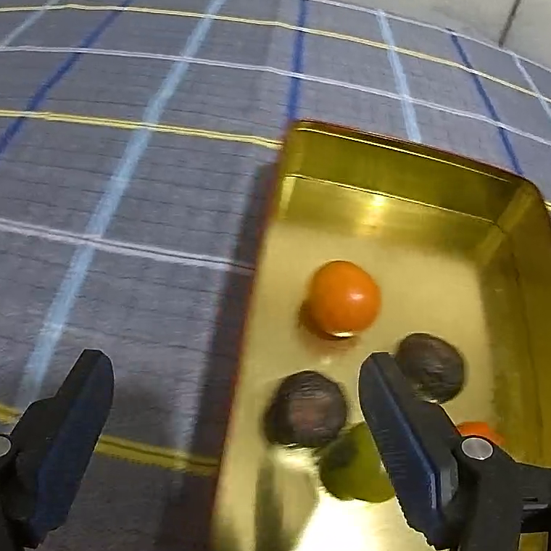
### Do you know how wide the orange fruit seen at 342,304 is?
3.6 cm

### Guess how far the dark round fruit seen at 306,412 is from the lens.
17.5 cm

### Let me check the distance from the dark round fruit seen at 306,412 to the orange fruit seen at 342,304.
5.5 cm

### I'm trying to figure out if the orange fruit seen at 342,304 or the green fruit seen at 350,467 is closer to the camera. Which?
the green fruit

